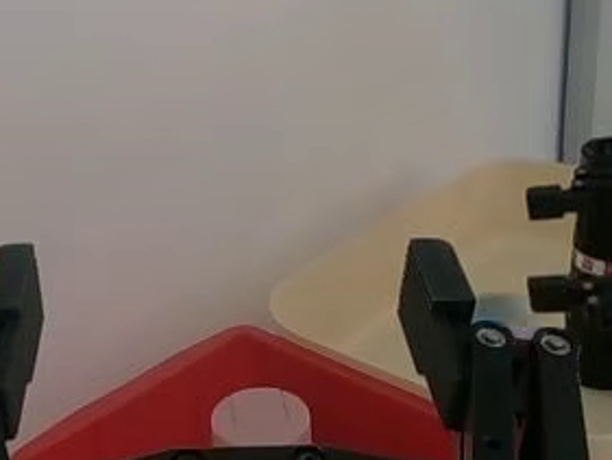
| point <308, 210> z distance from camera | 70.9 cm. |
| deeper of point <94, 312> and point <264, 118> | Point <264, 118>. |
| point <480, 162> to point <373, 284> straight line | 26.2 cm. |
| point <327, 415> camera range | 52.9 cm. |
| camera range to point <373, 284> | 72.5 cm. |
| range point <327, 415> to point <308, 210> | 22.1 cm. |
